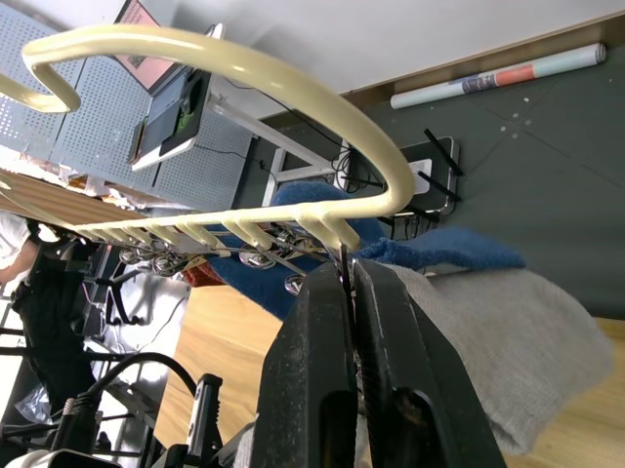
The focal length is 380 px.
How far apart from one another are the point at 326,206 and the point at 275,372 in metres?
0.04

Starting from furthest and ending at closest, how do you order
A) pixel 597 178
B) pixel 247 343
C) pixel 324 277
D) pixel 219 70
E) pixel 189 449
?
pixel 597 178 > pixel 247 343 > pixel 189 449 > pixel 324 277 > pixel 219 70

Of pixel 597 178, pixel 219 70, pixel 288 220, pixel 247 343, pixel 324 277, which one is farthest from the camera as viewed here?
pixel 597 178

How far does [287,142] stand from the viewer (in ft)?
4.28

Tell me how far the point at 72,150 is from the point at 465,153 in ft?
4.78

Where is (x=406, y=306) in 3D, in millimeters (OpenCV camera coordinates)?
(18, 14, 74)

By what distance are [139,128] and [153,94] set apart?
162 mm

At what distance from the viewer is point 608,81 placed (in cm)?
88.5

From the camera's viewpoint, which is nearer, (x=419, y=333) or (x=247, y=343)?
(x=419, y=333)

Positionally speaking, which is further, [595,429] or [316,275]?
[595,429]

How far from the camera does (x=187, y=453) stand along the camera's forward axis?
201 millimetres

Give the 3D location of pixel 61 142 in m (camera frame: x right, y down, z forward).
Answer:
(-0.991, -0.354, 1.473)

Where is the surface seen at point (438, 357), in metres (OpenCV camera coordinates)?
(0.022, 0.022, 0.065)

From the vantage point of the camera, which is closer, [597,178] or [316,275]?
[316,275]

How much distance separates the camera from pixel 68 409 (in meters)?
0.20

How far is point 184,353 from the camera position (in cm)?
66.4

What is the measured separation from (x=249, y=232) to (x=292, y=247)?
1.8 centimetres

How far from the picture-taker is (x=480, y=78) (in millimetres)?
1075

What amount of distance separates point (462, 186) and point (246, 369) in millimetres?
810

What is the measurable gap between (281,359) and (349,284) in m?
0.03

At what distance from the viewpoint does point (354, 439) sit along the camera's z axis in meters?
0.06

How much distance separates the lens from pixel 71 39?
69 mm

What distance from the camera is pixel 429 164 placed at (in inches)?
42.87
